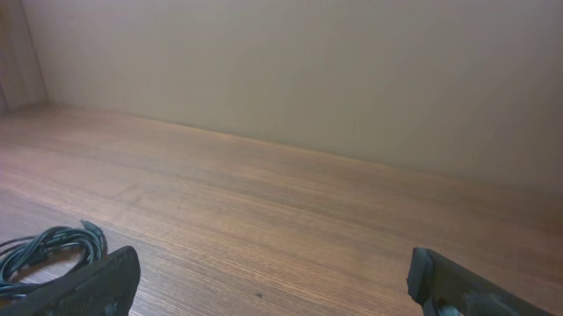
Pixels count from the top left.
I'd like the distance from the camera to the spot at <319, 279>.
Looks like 0.322m.
From the camera's point of view, how much farther is the spot at <482, 53> than the spot at <314, 220>?
Around 0.067m deeper.
How much farther than the spot at <68, 195> is the spot at <440, 178> from the camera?
Around 0.120m, I think.
dist the spot at <16, 18> to the spot at <68, 195>?
My estimate is 0.688m.
